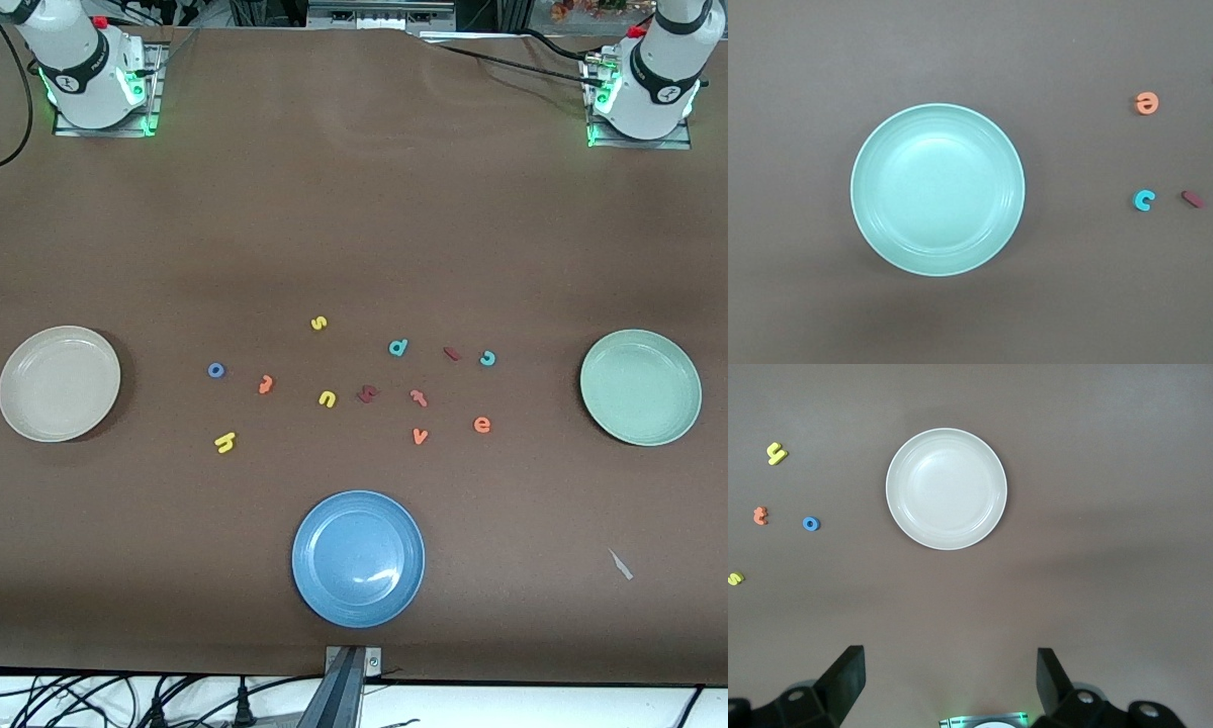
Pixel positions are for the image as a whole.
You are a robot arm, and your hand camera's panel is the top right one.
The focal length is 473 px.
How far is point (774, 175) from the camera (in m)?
0.553
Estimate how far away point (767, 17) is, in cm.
53.0
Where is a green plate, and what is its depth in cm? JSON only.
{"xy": [937, 188], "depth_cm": 55.4}
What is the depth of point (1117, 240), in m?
0.570
